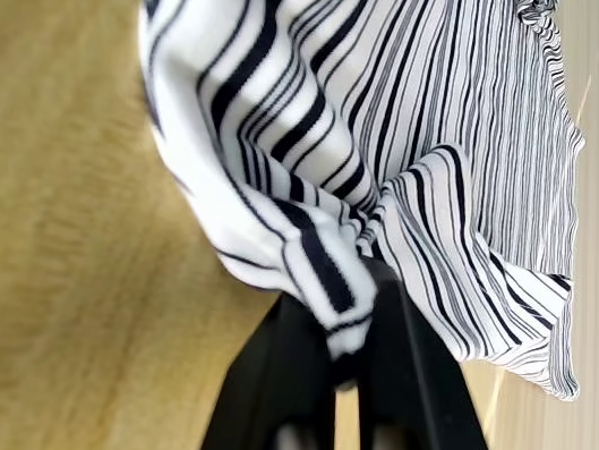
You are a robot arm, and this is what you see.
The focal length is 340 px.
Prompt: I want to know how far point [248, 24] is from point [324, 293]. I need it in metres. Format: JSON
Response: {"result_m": 0.090}

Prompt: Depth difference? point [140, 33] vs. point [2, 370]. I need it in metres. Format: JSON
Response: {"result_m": 0.025}

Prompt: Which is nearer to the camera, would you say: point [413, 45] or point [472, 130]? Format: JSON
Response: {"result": "point [413, 45]"}

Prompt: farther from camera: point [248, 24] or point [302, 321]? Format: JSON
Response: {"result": "point [248, 24]"}

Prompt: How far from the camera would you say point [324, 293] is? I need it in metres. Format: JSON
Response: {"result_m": 0.067}

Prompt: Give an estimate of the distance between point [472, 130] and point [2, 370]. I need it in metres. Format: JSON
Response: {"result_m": 0.230}

